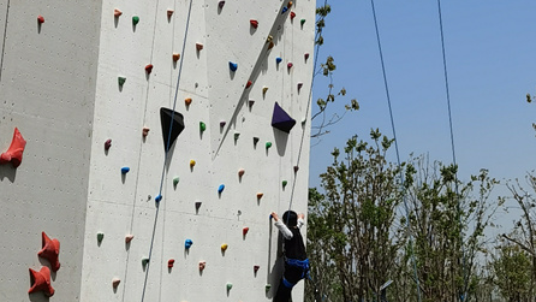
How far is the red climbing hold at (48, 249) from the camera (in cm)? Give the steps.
Opposite edges: (43, 231), (56, 272)
Actual size ≈ 35.4 cm
Size in pixels = √((56 - 43)² + (272 - 231)²) = 43 px
Focal length ≈ 1240 px
Depth = focal length · actual size / size in pixels = 1240 · 35.4 / 43 = 1020.8 cm
